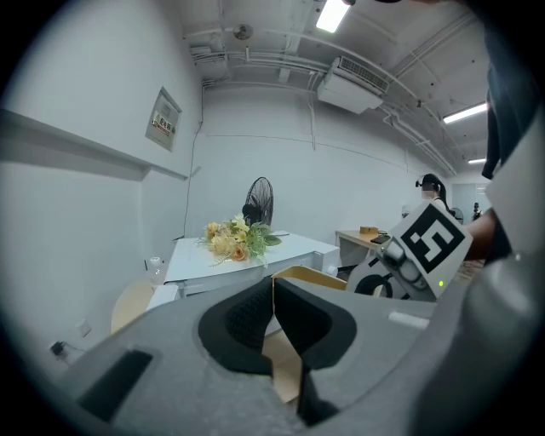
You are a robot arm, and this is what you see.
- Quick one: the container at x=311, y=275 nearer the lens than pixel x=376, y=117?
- yep
